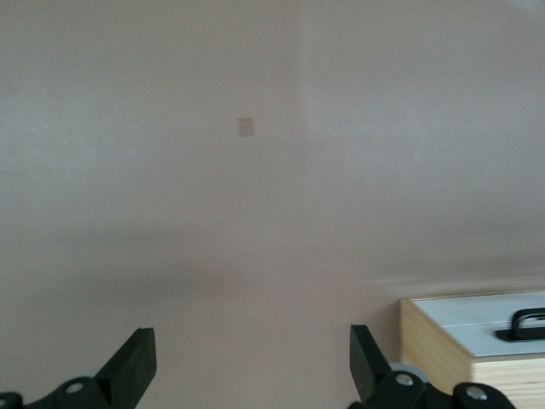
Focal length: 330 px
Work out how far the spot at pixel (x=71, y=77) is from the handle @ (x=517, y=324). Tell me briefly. About 73.5 cm.
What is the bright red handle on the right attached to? The handle is black, not red.
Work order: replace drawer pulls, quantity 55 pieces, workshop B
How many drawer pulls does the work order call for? 55 pieces
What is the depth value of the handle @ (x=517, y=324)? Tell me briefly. The camera is 42.5 cm from the handle @ (x=517, y=324).
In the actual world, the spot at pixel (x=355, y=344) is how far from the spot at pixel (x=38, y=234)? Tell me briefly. 58.9 cm or so.
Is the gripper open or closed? Open
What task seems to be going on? Unclear; perhaps approaching the wooden box.
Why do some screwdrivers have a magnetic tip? A magnetic tip holds steel screws in place so they are easier to start and less likely to drop.
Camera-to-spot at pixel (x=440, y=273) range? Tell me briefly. Somewhere near 57.9 cm.
